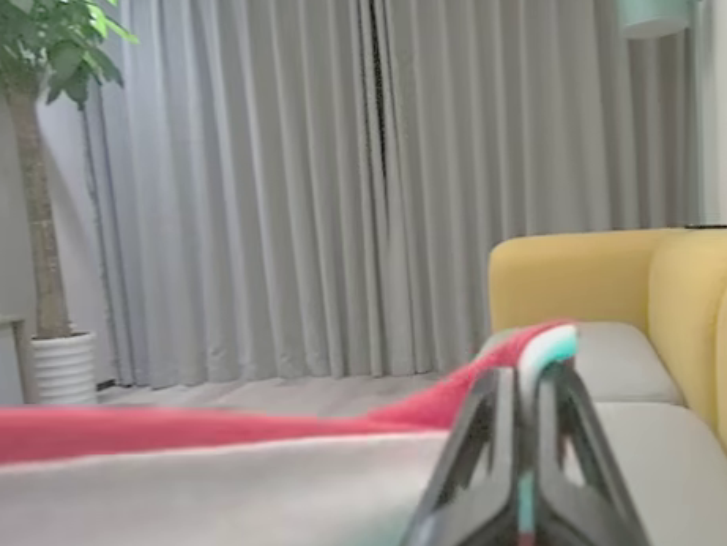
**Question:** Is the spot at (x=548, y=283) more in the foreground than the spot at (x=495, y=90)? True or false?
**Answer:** True

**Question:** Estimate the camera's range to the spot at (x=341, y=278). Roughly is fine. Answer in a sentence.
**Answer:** Along the camera's viewing axis, the spot at (x=341, y=278) is 3.9 m out.

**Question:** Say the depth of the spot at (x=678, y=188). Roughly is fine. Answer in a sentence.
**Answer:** Along the camera's viewing axis, the spot at (x=678, y=188) is 3.4 m out.

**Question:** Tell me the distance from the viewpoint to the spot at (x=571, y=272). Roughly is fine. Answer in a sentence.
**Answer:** The spot at (x=571, y=272) appears at a camera distance of 2.7 m.

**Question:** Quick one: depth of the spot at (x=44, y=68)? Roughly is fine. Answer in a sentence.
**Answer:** The distance between the camera and the spot at (x=44, y=68) comes out to 3.4 m.

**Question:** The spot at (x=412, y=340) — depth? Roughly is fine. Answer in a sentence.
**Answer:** The camera sees the spot at (x=412, y=340) at a depth of 3.8 m.

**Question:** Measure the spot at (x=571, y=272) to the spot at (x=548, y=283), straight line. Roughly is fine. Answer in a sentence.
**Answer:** Going straight from the spot at (x=571, y=272) to the spot at (x=548, y=283) covers 0.1 m.

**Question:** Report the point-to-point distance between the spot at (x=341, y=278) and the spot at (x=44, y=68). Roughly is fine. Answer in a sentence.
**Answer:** Measured point to point, the spot at (x=341, y=278) and the spot at (x=44, y=68) are 1.5 m apart.

